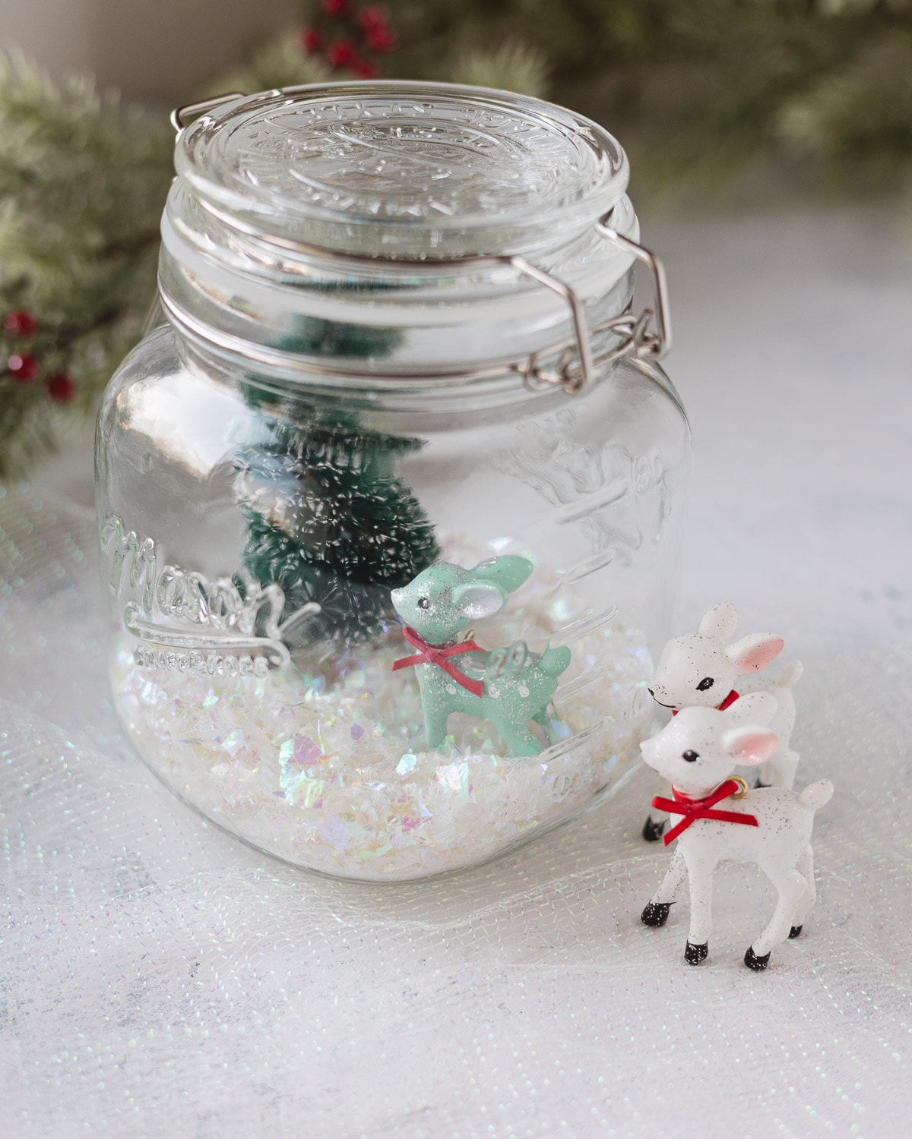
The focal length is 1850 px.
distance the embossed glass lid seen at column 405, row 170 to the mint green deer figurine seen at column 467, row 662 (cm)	11
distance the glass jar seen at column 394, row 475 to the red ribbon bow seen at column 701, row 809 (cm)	10
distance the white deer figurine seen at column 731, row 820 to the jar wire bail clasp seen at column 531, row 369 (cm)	11
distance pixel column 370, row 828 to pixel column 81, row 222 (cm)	24
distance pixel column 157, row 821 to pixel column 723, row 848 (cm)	14
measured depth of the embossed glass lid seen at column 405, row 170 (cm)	40
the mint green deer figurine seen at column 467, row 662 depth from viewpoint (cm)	42
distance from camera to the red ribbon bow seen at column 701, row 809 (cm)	39
